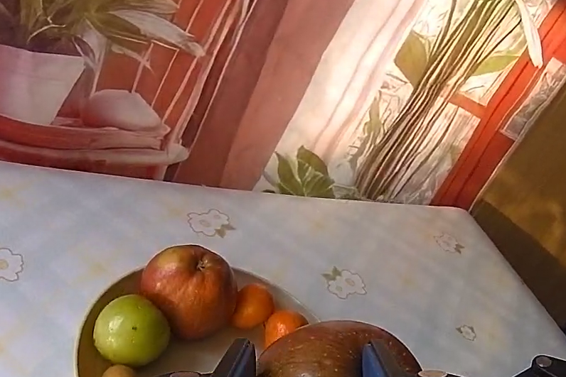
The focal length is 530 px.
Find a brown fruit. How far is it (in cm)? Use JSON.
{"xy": [188, 283], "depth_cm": 33.8}
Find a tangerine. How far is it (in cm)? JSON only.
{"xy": [255, 302], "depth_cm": 38.4}
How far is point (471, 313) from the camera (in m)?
0.552
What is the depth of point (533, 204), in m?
0.853
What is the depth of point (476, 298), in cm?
57.9
